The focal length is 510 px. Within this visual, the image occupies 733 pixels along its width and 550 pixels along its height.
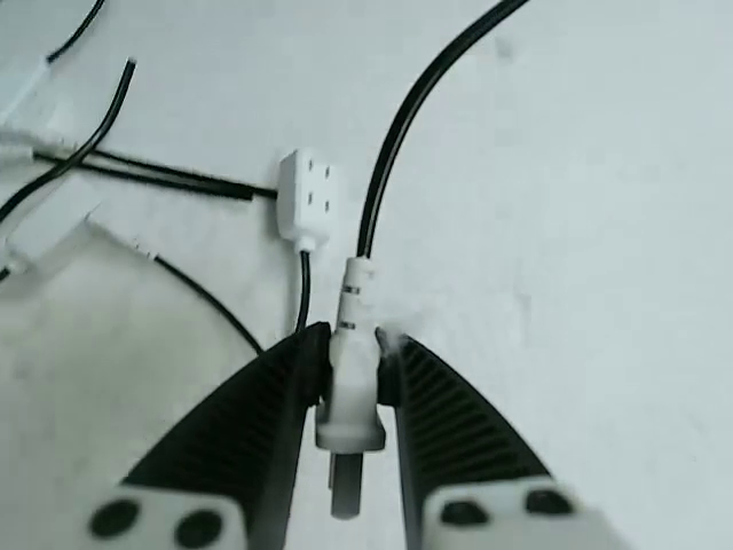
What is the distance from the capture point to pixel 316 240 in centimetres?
28.3

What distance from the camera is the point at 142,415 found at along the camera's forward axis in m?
0.255

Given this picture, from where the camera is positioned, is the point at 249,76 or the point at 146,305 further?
the point at 249,76

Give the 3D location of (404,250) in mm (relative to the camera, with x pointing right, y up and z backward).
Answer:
(16, 15, -298)

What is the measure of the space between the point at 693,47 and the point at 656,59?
0.112ft

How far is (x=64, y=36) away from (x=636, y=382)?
0.411 m

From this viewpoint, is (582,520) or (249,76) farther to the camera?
(249,76)

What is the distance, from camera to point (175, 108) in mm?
325

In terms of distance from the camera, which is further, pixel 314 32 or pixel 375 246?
pixel 314 32

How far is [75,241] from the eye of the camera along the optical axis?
0.903 ft

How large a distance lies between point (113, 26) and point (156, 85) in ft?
0.194

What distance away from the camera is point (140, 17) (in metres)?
0.350

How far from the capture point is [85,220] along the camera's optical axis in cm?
27.1

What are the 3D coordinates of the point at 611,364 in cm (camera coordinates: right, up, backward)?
(12.7, -4.8, -28.0)

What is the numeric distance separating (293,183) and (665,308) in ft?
0.723

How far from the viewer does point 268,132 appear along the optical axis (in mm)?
323

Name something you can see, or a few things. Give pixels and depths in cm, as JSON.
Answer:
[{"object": "small white outlet block", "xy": [307, 195], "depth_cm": 27.4}, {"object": "white two-prong plug", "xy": [349, 395], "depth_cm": 12.1}]

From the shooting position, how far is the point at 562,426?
26.5cm
